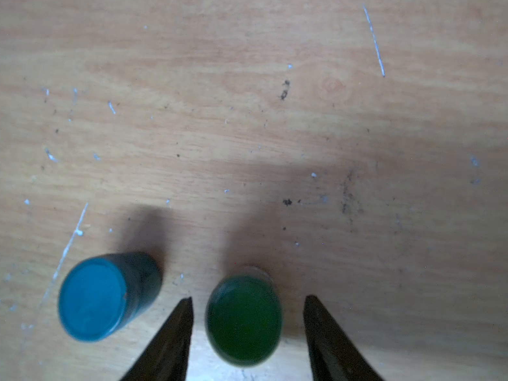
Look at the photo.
you're the gripper. is the small blue cylindrical paint jar less than 4 cm from your fingertips?
(A) Yes
(B) No

(B) No

In this image, is the lid located at (93,291) less than 10 cm from the tips of the fingers?
(A) Yes
(B) No

(A) Yes

